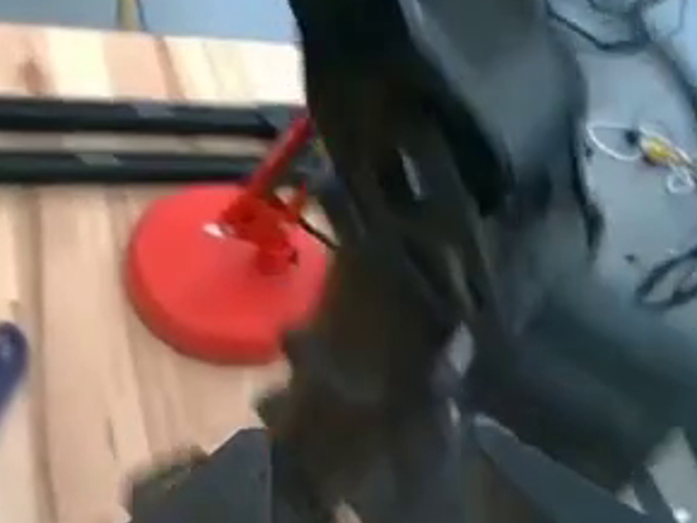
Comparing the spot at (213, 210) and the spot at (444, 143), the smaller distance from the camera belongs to the spot at (444, 143).
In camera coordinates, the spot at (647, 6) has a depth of 2970 millimetres.
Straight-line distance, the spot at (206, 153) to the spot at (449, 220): 432 millimetres.
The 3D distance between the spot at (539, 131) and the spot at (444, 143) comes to 31 millimetres.
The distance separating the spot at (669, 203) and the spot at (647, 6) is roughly 935 millimetres.
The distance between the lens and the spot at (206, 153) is 622 millimetres.
